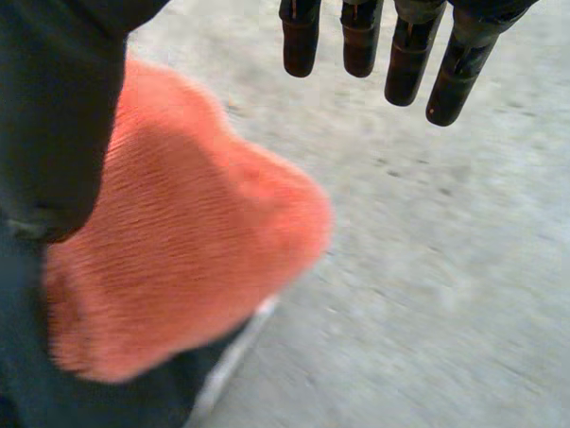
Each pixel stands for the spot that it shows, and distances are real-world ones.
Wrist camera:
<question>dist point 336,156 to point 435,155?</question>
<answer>5.2 inches</answer>
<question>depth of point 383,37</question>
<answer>19.9 inches</answer>
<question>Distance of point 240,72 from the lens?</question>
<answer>21.4 inches</answer>
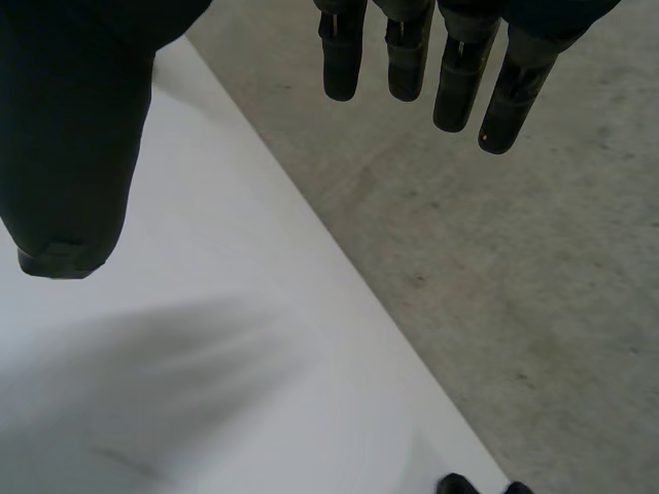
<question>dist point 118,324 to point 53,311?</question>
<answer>1.4 inches</answer>
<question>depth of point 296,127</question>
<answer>29.1 inches</answer>
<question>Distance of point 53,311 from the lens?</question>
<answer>8.5 inches</answer>
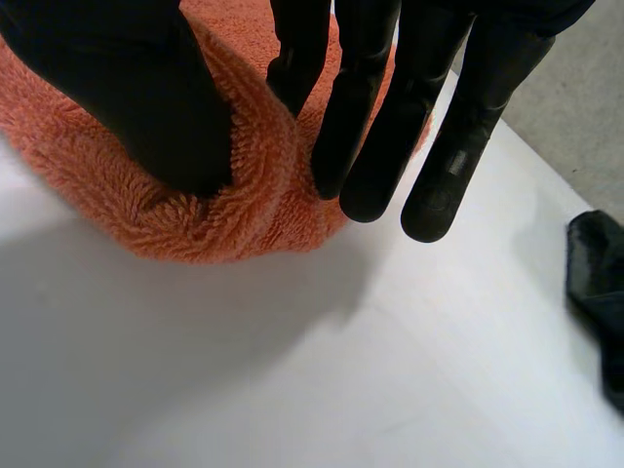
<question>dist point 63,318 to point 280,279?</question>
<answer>2.7 inches</answer>
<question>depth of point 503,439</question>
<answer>6.1 inches</answer>
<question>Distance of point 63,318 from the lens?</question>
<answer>3.7 inches</answer>
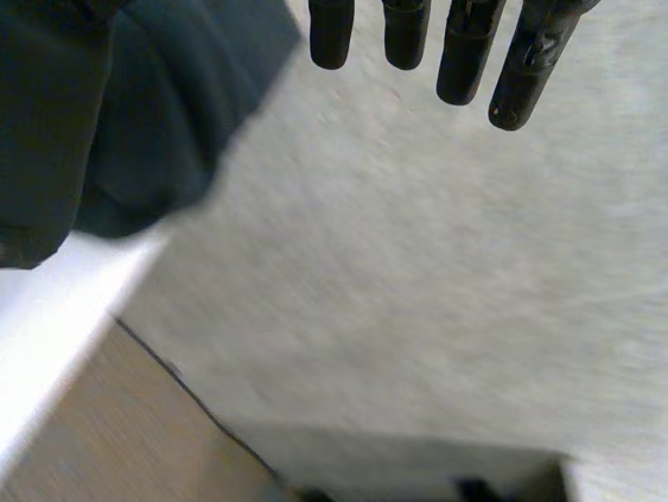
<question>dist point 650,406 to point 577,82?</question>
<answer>25.6 inches</answer>
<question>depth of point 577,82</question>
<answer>21.0 inches</answer>
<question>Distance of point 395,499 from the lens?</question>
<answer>52.1 inches</answer>
